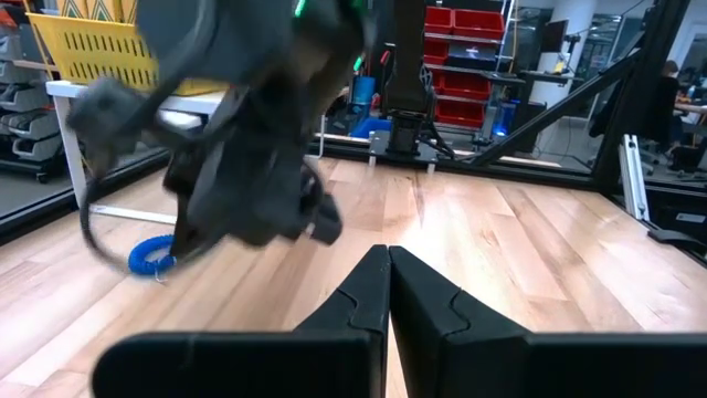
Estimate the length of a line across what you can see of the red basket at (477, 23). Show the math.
True size ≈ 51.2 cm
Edge pixels: (453, 22), (503, 26)
Size in pixels = √((503 - 453)² + (26 - 22)²) = 50 px
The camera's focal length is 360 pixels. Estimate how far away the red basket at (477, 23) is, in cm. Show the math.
Distance from the camera = focal length × true size / size in pixels = 360 × 51.2 / 50 = 368.6 cm
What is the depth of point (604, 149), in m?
0.61
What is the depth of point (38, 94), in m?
2.19
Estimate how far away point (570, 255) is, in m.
0.41
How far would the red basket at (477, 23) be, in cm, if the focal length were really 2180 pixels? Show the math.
Distance from the camera = focal length × true size / size in pixels = 2180 × 51.2 / 50 = 2232.3 cm
